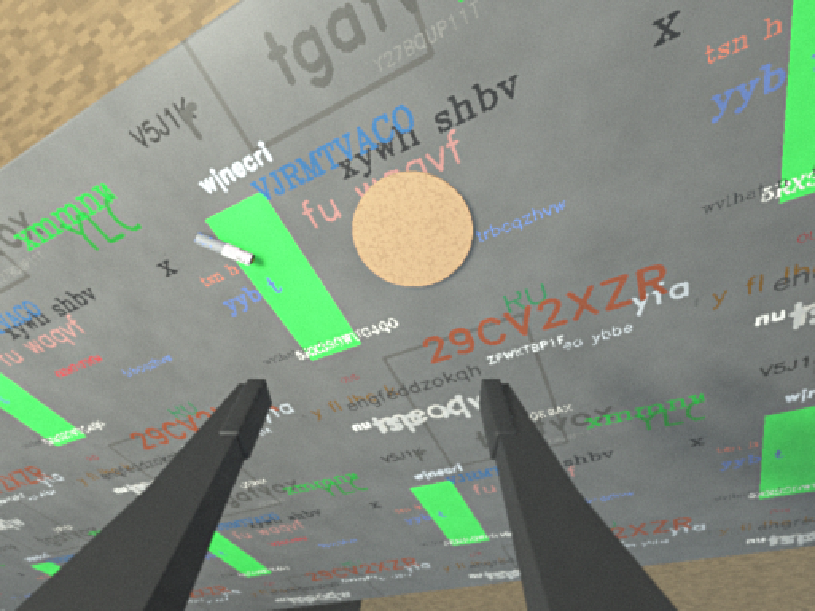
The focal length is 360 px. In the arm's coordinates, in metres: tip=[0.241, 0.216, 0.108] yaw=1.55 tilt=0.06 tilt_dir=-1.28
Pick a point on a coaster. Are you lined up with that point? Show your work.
Coaster: pixel (413, 228)
Where the gripper would land: (409, 203)
Gap right in the picture ≈ 0.003 m
Gap up in the picture ≈ -0.019 m
Picture right, in the arm's axes = (cos(yaw), sin(yaw)) = (cos(1.55), sin(1.55)) = (0.021, 1.000)
Picture up, in the arm's axes = (-sin(yaw), cos(yaw)) = (-1.000, 0.021)
Move = gap right * picture right + gap up * picture up = 0.003 * (0.021, 1.000) + (-0.019) * (-1.000, 0.021) = (0.019, 0.003) m
Target = tip + move = (0.241, 0.216) + (0.019, 0.003) = (0.260, 0.219) m
Length of the move = sqrt(0.019^2 + 0.003^2) = 0.019 m
Lined up (within 0.02 m)? 0.019 < 0.02, so yes
